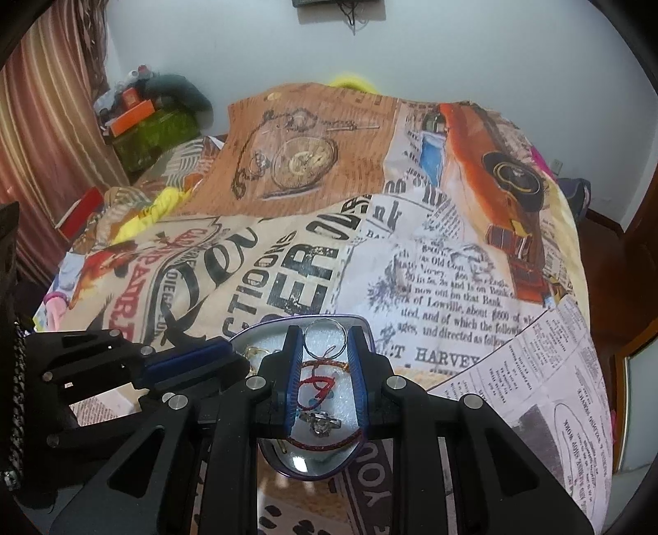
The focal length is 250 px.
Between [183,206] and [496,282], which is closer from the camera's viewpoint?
[496,282]

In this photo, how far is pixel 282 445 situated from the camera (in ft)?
0.366

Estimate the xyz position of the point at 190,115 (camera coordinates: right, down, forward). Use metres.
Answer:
(-0.837, -1.014, 1.256)

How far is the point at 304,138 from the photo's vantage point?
0.449 metres

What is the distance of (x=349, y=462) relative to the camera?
0.100 metres

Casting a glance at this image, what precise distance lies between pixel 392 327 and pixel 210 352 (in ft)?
0.393

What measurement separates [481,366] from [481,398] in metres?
0.098

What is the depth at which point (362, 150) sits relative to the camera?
391mm

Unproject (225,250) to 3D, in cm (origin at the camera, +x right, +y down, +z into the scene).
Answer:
(-10.3, -2.3, 26.2)

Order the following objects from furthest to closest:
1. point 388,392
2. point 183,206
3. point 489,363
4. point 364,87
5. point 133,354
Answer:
point 364,87 > point 183,206 > point 489,363 > point 133,354 > point 388,392

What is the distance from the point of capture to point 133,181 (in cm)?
131.8

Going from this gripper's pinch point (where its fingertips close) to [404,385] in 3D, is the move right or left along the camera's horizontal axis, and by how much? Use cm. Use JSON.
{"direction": "right", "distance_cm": 2.8}

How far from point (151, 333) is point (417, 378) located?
0.785 feet

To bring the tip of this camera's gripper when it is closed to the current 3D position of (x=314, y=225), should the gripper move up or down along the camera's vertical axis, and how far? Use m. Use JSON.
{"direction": "up", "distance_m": 0.081}

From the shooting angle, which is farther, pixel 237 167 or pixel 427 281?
pixel 237 167

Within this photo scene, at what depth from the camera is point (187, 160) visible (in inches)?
32.45

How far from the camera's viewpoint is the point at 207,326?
186 millimetres

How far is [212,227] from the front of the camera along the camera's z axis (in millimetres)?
388

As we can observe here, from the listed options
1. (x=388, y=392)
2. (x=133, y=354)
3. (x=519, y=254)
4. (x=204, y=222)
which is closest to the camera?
(x=388, y=392)

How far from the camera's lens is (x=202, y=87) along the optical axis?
1.146m

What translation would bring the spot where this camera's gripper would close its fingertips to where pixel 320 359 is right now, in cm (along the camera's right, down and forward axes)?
(-0.1, 1.5, 1.7)

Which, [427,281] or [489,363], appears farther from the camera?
[427,281]

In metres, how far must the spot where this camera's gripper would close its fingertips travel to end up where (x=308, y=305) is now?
0.064

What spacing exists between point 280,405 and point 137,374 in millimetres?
80

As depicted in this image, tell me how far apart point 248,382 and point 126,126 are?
158.1 centimetres

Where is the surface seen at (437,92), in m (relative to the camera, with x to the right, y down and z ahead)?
(0.566, -0.863, 0.903)

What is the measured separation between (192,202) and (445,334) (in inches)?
19.77
